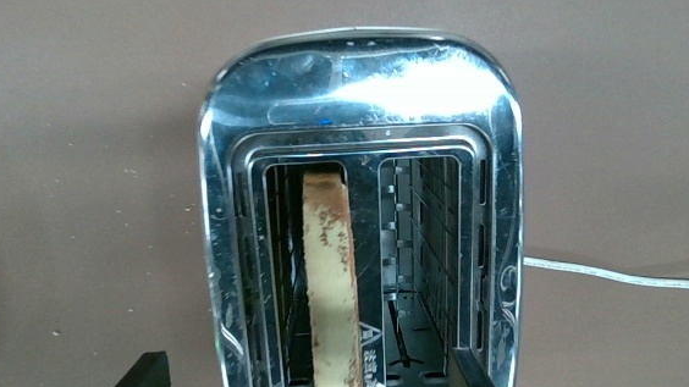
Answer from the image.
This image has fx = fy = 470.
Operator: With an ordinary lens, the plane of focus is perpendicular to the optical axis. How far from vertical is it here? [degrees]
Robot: 76 deg
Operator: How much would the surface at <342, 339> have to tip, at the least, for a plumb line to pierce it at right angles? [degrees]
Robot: 2 deg
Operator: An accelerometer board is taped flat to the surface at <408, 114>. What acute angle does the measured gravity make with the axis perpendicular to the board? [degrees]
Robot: 3 deg
